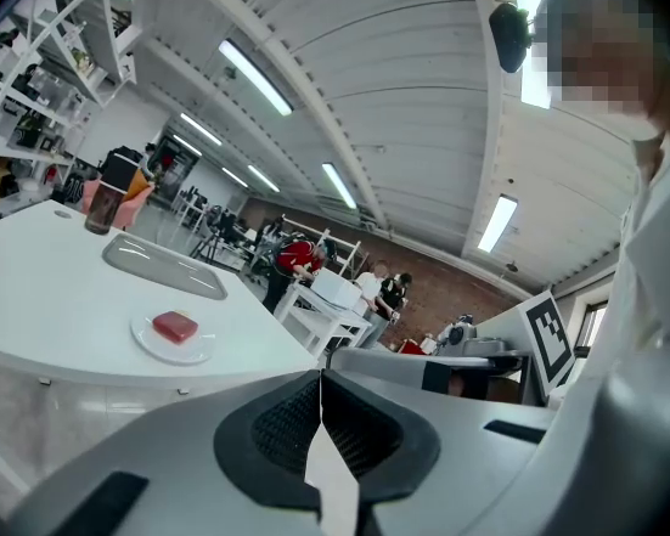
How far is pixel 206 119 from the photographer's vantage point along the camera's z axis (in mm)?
3337

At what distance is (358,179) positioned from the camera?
3.047 meters

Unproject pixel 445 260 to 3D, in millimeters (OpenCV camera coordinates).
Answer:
(2238, -157, 3471)

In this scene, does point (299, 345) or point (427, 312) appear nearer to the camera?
point (299, 345)

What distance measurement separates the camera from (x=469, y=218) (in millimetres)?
2638

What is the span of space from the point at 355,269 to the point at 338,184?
1.969 m

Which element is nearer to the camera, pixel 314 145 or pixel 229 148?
pixel 314 145

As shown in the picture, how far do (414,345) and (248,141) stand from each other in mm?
5770

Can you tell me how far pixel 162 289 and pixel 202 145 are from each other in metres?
6.381

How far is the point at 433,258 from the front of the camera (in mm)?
3757

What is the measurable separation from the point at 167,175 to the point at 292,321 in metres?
5.600

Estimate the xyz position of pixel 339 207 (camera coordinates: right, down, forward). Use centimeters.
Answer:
(13.4, -154.3, 456.6)

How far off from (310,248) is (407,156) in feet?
6.097

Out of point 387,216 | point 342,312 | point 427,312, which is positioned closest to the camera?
point 342,312

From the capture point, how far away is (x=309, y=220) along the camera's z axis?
5.155 meters

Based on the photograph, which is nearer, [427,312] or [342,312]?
[342,312]

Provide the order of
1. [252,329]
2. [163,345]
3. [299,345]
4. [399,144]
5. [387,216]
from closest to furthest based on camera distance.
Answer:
1. [163,345]
2. [252,329]
3. [299,345]
4. [399,144]
5. [387,216]

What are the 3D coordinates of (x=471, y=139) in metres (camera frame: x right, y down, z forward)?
(1.447, -1.353, 1.492)

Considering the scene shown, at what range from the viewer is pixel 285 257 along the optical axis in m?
1.993

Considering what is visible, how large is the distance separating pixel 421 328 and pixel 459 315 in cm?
78.2

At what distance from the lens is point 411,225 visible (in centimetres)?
395.4

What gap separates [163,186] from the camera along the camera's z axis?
387.0 cm

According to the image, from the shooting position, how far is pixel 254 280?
12.438 feet
